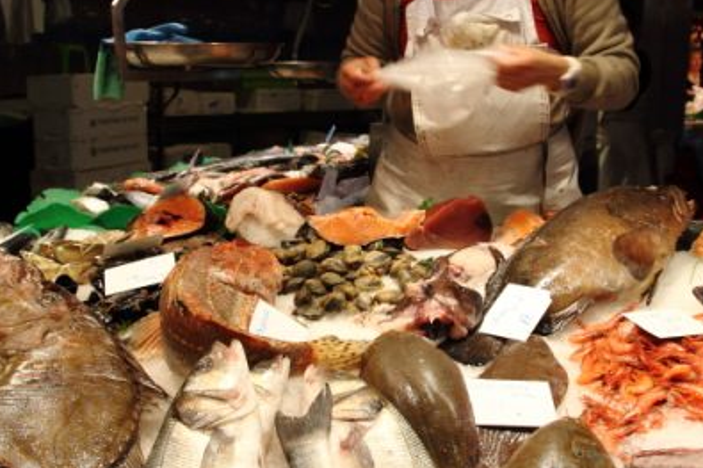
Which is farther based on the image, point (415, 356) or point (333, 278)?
point (333, 278)

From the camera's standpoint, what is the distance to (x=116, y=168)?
778 cm

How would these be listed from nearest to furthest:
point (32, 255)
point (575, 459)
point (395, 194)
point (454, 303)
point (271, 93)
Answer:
1. point (575, 459)
2. point (454, 303)
3. point (32, 255)
4. point (395, 194)
5. point (271, 93)

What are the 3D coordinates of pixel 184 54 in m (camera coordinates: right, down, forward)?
(-0.59, -0.64, 3.26)

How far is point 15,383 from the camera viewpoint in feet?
6.41

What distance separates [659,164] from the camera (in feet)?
20.9

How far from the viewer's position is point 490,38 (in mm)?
3332

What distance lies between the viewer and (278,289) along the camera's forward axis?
8.47ft

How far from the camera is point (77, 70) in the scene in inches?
352

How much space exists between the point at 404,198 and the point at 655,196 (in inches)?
44.2

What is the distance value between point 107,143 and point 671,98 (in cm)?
460

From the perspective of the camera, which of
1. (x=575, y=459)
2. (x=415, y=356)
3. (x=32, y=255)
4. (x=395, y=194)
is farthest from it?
(x=395, y=194)

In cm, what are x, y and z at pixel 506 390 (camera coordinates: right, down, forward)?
(33, 34, 192)

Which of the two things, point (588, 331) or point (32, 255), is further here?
point (32, 255)

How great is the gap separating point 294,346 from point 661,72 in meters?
5.54

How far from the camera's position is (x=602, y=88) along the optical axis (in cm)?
317

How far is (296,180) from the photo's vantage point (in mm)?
4100

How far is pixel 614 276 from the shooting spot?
2517mm

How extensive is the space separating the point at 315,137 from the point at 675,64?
3293mm

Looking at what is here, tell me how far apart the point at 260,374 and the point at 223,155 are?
269 inches

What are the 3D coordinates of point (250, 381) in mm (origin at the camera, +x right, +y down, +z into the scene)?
(-198, 291, 1804)

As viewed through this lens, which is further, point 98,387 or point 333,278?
point 333,278

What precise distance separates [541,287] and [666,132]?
4.74 m
